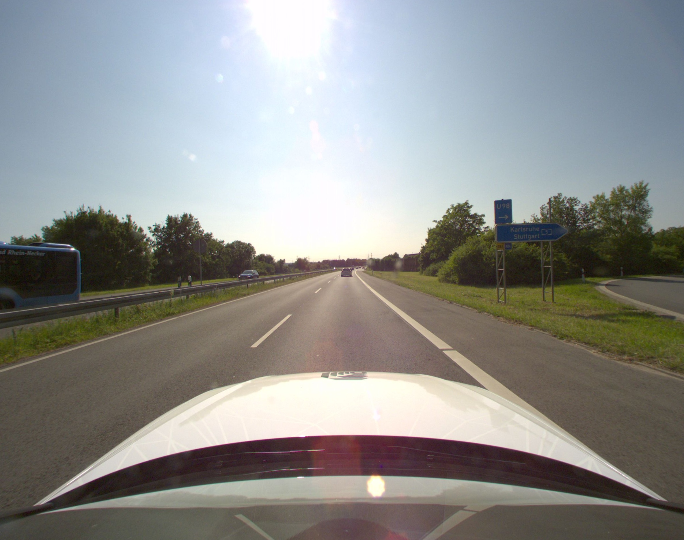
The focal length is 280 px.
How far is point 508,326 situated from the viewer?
718 cm

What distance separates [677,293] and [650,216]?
30887 millimetres

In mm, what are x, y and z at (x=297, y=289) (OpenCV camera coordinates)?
(-3351, 1468, 21212)

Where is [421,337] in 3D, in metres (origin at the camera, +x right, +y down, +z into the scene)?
(1.76, 1.48, 6.22)

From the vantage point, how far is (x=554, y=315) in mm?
8233

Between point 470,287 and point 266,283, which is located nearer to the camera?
point 470,287

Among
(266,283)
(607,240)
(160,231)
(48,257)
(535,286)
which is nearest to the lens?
(48,257)

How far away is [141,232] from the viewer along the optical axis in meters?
38.2

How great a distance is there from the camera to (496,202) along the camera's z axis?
35.5 ft

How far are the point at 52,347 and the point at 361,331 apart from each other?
21.9ft

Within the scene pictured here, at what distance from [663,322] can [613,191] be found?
142 feet

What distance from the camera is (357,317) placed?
8.70 metres

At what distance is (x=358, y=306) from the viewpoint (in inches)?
446

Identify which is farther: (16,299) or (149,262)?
(149,262)

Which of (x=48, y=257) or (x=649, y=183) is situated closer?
(x=48, y=257)

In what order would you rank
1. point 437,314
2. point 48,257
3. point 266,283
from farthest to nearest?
point 266,283
point 48,257
point 437,314

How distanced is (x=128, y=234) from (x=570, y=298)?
4535cm

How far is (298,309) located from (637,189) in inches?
1875

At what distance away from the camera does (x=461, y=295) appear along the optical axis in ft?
47.2

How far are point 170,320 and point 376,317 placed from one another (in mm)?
6488

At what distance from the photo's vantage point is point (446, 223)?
105ft

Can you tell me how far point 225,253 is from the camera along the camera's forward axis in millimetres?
62184

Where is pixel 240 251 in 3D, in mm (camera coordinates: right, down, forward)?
(-25704, -4551, 70847)
